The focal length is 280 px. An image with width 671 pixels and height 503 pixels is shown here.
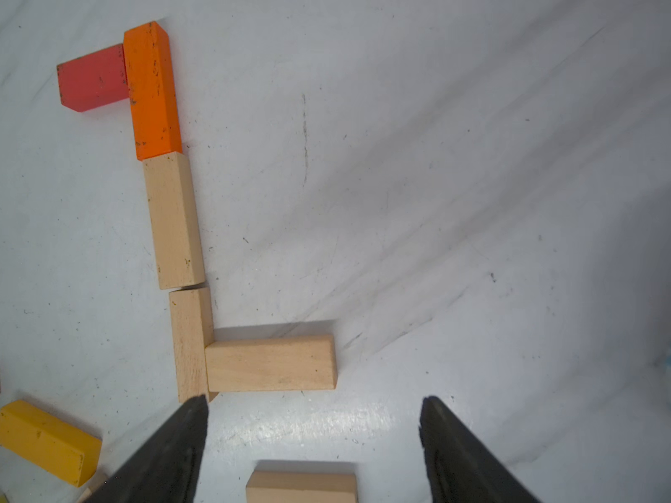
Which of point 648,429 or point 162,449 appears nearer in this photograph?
point 162,449

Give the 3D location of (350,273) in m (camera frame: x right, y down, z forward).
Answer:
(0.009, 0.014, 0.189)

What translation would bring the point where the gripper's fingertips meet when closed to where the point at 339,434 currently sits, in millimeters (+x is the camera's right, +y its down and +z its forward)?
(9, 64, 96)

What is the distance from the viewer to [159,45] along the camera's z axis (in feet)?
0.62

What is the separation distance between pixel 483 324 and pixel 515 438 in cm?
6.6

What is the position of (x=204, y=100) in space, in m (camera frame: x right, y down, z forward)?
(-0.097, -0.103, 0.200)

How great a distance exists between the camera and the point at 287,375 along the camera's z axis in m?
0.18

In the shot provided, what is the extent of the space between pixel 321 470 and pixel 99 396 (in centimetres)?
18.1

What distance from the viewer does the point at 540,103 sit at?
177 mm

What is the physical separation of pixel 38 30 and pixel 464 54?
0.33 m

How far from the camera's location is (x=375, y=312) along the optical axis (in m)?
0.19

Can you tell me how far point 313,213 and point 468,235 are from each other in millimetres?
99

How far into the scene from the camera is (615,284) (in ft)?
0.57

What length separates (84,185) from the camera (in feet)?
0.69

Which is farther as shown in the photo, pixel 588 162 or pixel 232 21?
pixel 232 21

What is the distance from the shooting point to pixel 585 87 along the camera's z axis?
0.17 m

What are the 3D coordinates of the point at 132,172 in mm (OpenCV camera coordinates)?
(-157, -57, 206)

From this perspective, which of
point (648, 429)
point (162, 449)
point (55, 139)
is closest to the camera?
point (162, 449)

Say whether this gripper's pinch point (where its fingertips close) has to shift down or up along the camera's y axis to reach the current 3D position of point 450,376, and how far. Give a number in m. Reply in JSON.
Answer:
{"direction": "down", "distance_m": 0.022}

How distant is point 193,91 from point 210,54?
0.091 feet

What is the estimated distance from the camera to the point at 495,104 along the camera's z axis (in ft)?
0.59

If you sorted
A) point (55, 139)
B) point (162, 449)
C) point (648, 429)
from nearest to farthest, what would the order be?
point (162, 449) → point (648, 429) → point (55, 139)

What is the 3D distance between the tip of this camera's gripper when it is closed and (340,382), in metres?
0.10

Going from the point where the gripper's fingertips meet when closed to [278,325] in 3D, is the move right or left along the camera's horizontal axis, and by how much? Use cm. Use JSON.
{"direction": "left", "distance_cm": 3.4}

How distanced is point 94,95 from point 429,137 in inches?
9.54

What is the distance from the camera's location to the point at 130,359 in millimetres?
207

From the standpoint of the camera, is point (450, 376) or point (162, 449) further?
point (450, 376)
